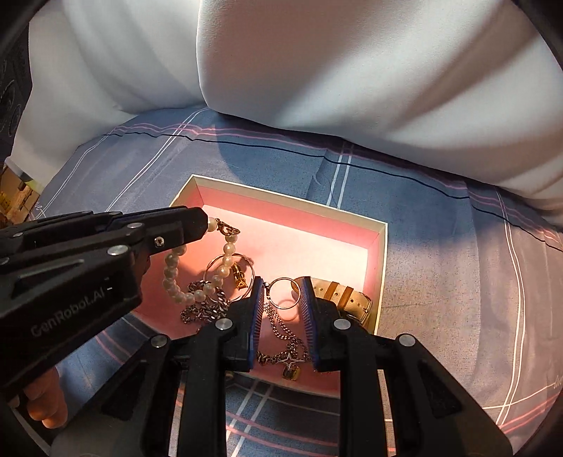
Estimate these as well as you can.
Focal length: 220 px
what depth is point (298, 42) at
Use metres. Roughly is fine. 0.12 m
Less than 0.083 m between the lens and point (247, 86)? no
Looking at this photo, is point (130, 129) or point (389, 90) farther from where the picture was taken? point (130, 129)
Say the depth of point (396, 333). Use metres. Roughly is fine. 0.16 m
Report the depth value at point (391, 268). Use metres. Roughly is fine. 0.20 m
